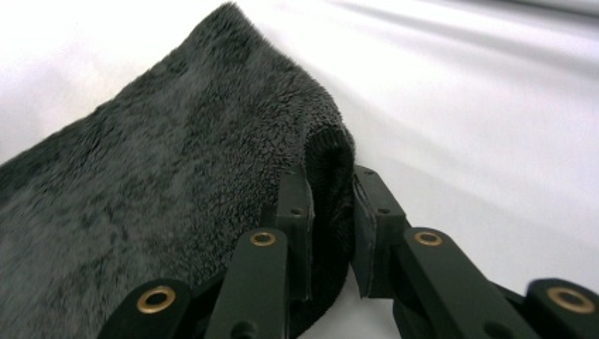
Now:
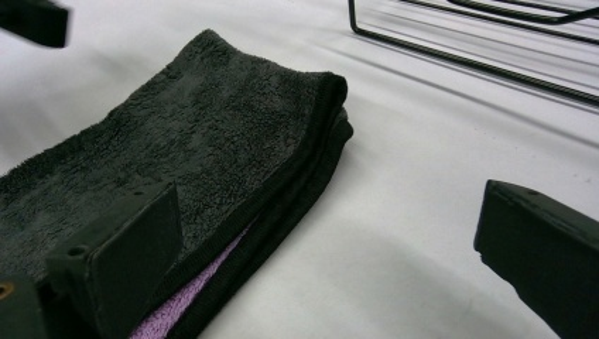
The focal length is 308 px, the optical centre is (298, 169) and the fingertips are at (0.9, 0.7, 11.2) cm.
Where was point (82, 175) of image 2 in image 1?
[51, 198]
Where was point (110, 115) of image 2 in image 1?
[96, 113]
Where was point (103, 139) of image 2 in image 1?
[81, 149]
